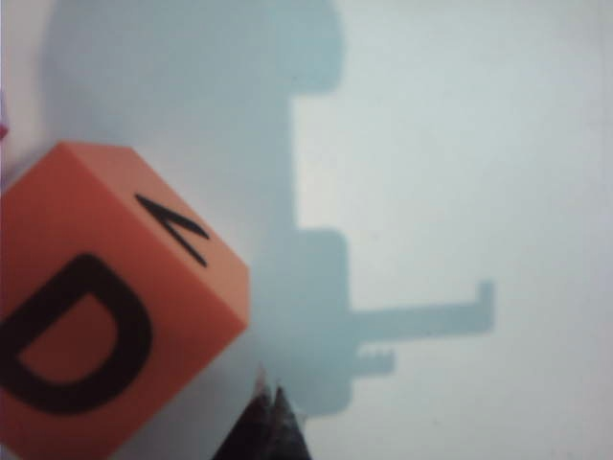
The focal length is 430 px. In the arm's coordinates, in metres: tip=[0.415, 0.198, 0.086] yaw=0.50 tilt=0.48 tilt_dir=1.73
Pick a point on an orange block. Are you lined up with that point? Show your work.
Orange block: at (106, 335)
Spot straight below the gripper: (261, 321)
Offset right in the image ≈ -0.033 m
Offset up in the image ≈ 0.016 m, ignoring height (the point only appears below the landing spot because of the viewpoint)
Image right, in the arm's axes = (cos(yaw), sin(yaw)) = (cos(0.50), sin(0.50)) = (0.878, 0.479)
Image up, in the arm's axes = (-sin(yaw), cos(yaw)) = (-0.479, 0.878)
Move = offset right × image right + offset up × image up = -0.033 × (0.878, 0.479) + 0.016 × (-0.479, 0.878) = (-0.037, -0.002) m
New position = tip + move = (0.415, 0.198) + (-0.037, -0.002) = (0.378, 0.196) m
Distance to move = √((-0.037)² + (-0.002)²) = 0.037 m
Lined up (within 0.02 m)? 0.037 ≥ 0.02, so no
